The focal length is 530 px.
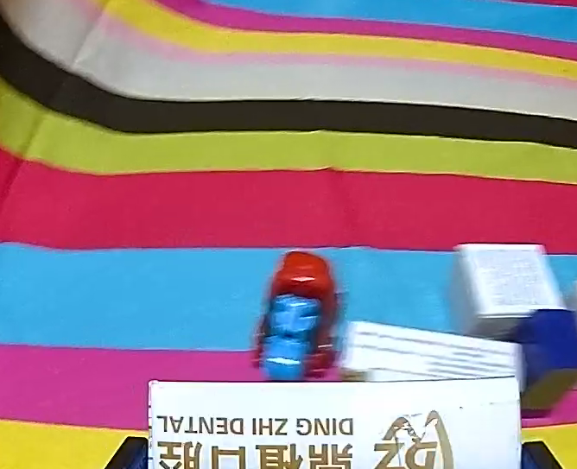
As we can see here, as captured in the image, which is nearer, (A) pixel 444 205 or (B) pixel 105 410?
(B) pixel 105 410

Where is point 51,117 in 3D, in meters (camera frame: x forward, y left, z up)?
(0.336, 0.162, 0.083)

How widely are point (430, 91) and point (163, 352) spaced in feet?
0.925

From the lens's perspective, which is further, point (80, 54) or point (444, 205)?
point (80, 54)

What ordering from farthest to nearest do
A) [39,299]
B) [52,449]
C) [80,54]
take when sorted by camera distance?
[80,54]
[39,299]
[52,449]

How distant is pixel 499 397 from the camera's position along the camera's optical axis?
0.097 metres

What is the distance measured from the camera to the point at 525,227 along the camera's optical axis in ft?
0.959

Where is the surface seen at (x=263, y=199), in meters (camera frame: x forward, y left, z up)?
(0.305, 0.014, 0.020)

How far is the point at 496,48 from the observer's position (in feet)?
1.522

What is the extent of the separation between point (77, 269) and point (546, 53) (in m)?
0.457

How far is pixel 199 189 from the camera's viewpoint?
12.31 inches

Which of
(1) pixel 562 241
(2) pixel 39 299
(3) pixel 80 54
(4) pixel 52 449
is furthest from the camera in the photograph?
(3) pixel 80 54

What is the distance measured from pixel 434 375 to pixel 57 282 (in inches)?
7.61

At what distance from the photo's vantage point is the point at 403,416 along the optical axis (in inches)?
3.83

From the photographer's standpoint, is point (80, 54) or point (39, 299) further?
point (80, 54)

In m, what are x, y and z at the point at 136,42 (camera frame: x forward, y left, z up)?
(0.411, 0.125, 0.159)

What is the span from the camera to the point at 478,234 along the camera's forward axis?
11.29 inches

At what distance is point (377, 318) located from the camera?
24.8cm

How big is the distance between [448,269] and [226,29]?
317 mm

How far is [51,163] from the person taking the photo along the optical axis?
0.318 m

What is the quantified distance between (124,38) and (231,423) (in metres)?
0.385

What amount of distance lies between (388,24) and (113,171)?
30.6 centimetres

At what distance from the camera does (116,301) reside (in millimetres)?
256
